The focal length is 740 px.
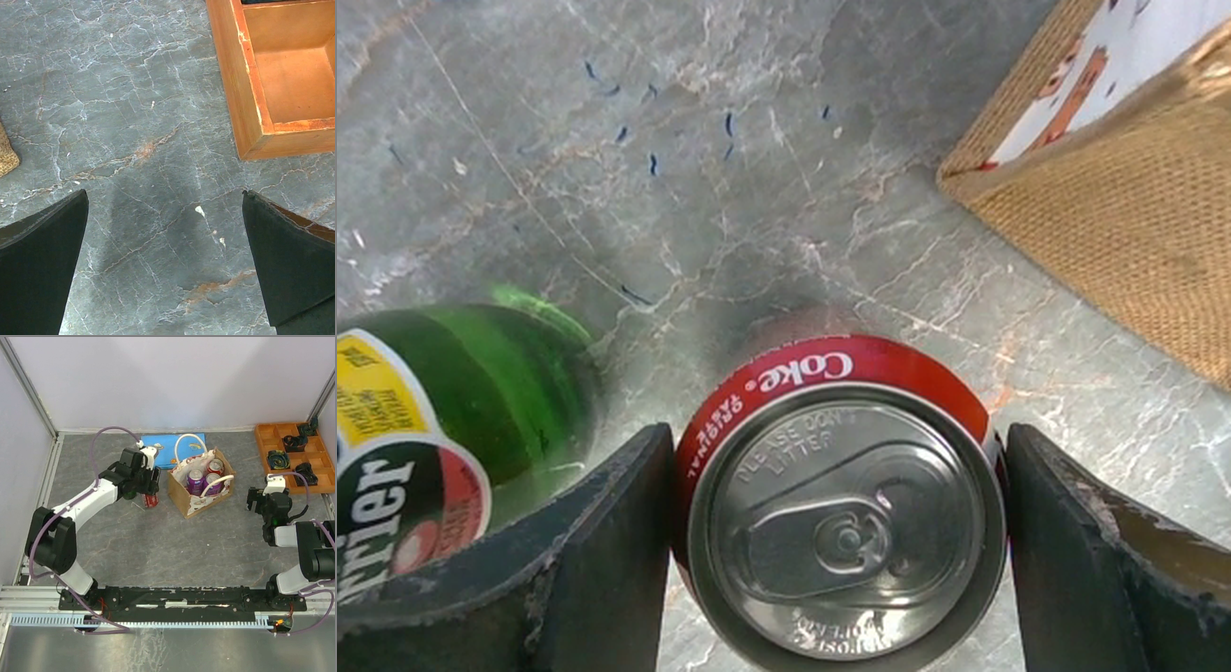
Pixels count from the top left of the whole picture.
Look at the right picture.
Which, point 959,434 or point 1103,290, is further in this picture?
point 1103,290

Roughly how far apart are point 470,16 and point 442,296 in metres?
0.088

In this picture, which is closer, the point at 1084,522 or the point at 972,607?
the point at 1084,522

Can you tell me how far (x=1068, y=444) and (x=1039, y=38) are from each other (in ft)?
0.451

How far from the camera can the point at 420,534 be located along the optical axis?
0.136m

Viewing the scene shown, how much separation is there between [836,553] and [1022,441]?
0.125 feet

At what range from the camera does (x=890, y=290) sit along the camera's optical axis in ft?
0.808

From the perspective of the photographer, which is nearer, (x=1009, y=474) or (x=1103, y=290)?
(x=1009, y=474)

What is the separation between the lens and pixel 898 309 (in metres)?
0.247

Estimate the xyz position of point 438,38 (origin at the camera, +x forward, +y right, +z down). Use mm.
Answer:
(240, -107, -92)

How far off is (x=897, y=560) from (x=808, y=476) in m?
0.021

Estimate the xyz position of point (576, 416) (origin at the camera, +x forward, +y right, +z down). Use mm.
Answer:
(207, -56, 22)

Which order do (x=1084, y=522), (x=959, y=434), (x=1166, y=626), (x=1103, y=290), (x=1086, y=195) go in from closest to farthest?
(x=1166, y=626)
(x=1084, y=522)
(x=959, y=434)
(x=1086, y=195)
(x=1103, y=290)

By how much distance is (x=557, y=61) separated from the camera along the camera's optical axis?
0.240m

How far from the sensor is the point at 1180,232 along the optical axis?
0.161 metres

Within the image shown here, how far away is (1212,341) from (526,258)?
0.719ft

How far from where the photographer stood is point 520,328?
0.667ft

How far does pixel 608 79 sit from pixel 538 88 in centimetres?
2.2

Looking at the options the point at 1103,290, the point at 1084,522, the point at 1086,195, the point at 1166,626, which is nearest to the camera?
the point at 1166,626

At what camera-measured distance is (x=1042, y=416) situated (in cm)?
25.0

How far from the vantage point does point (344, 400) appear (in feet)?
0.438

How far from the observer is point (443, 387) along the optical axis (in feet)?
0.497

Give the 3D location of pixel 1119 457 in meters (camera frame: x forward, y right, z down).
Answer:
(0.251, 0.120, 0.043)
